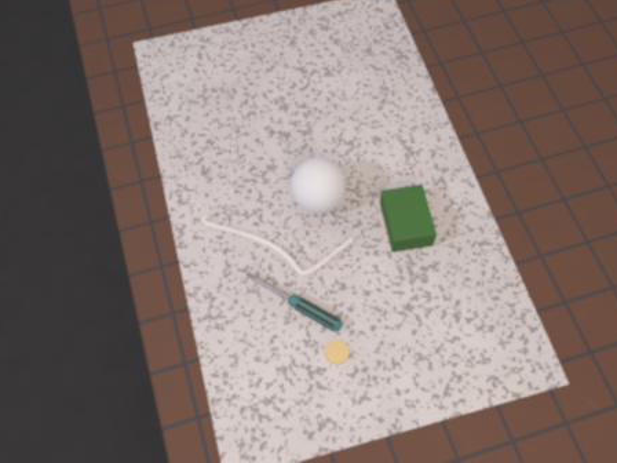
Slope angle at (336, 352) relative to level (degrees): 0
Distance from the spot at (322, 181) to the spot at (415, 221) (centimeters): 10.0
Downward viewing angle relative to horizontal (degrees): 63
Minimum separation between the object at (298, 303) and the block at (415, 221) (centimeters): 9.1
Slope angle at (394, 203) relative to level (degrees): 0
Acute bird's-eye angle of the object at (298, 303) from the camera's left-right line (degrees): 31
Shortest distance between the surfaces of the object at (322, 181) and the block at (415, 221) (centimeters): 3.6
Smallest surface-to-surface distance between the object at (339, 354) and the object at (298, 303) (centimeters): 0.7
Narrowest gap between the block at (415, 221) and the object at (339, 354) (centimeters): 10.7
